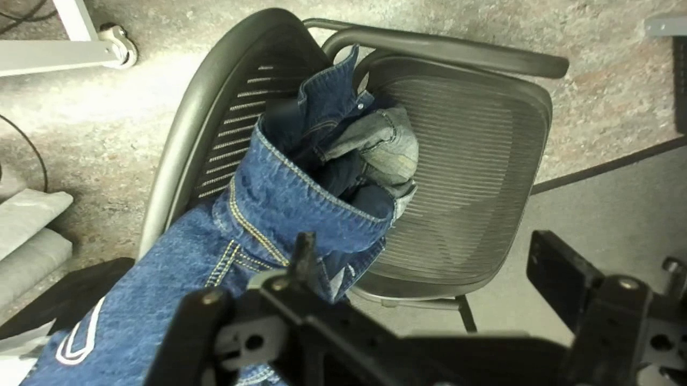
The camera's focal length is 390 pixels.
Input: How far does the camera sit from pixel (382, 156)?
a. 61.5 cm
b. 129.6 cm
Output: a
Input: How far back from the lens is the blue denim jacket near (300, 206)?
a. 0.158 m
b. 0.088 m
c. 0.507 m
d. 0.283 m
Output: d
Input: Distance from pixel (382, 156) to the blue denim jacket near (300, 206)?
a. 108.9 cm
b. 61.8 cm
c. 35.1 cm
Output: c
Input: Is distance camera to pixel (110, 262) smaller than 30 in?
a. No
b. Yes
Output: a
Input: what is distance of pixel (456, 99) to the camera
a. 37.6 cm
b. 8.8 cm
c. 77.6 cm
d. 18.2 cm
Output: c
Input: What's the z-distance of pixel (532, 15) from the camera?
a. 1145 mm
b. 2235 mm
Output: a
